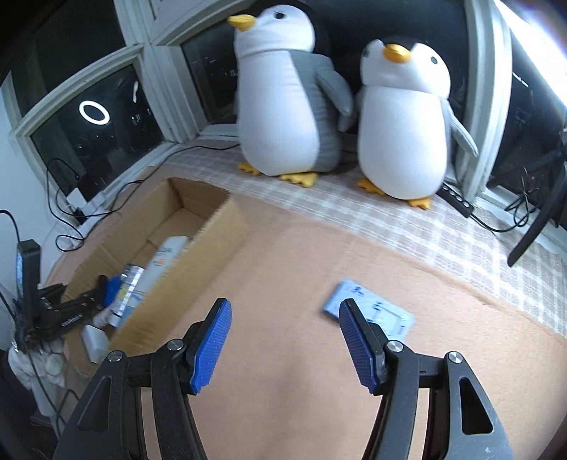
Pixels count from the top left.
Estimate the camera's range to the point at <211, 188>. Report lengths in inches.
9.5 inches
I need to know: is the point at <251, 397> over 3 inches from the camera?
yes
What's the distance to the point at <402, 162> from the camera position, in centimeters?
20.7 centimeters
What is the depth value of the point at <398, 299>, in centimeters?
18.2 centimeters
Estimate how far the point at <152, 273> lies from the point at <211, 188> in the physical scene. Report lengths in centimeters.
12.0 centimeters
